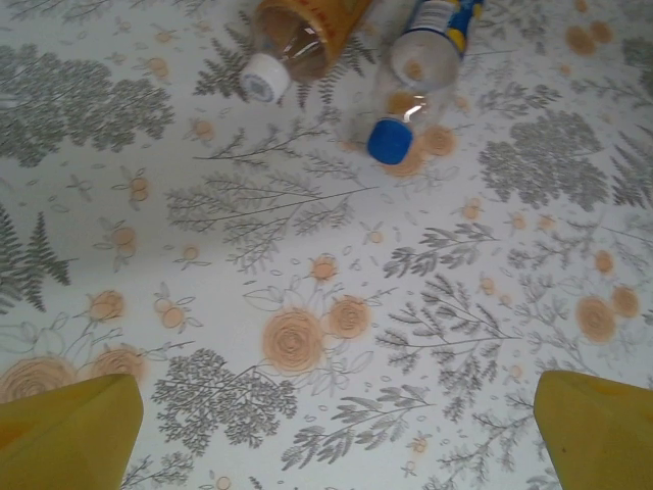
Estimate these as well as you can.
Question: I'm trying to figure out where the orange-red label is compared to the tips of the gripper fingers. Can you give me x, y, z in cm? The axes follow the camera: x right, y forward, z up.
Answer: [0.1, 17.7, 18.9]

